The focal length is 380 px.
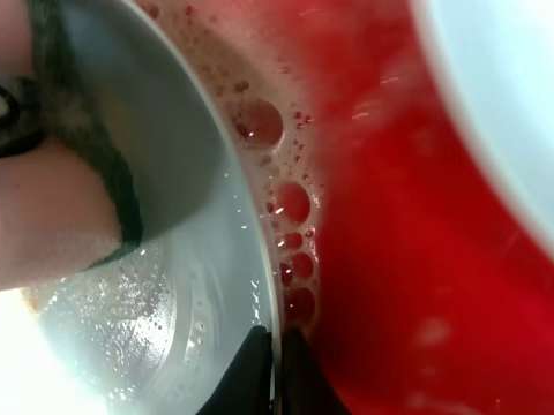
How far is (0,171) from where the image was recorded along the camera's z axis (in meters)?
0.087

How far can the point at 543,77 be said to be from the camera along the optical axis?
7.1 centimetres

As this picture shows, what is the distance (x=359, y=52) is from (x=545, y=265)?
0.194 feet

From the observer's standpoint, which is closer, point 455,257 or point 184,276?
point 455,257

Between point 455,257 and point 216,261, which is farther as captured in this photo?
point 216,261

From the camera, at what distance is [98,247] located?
103 millimetres

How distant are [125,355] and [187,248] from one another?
1.85 inches

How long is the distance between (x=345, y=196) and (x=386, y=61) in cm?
3.1

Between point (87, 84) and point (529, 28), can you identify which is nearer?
point (529, 28)

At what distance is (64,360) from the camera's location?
0.134 meters

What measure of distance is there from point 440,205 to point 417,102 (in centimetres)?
2.3

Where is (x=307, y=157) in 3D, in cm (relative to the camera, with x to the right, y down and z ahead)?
(0.7, -1.2, 9.1)

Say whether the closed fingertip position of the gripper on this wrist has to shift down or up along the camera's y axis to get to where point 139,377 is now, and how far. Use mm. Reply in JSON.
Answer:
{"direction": "down", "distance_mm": 21}

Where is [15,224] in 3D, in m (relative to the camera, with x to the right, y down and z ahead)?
(-0.060, 0.004, 0.085)

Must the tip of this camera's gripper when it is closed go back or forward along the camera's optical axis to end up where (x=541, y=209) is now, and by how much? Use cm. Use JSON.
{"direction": "back", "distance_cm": 2.1}

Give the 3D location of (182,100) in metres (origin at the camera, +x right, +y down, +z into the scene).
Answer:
(-0.025, -0.029, 0.101)

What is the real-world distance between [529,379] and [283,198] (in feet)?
0.217

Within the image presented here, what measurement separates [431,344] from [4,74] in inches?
4.90

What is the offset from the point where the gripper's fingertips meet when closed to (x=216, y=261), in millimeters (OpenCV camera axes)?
(-16, -20, 9)

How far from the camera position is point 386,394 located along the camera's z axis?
91 mm

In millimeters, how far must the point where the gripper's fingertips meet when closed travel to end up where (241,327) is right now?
12

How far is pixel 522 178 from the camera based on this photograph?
7.4 centimetres

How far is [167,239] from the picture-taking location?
11.0 cm

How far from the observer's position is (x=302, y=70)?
89 millimetres

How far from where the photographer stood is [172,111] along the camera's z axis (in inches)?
4.04
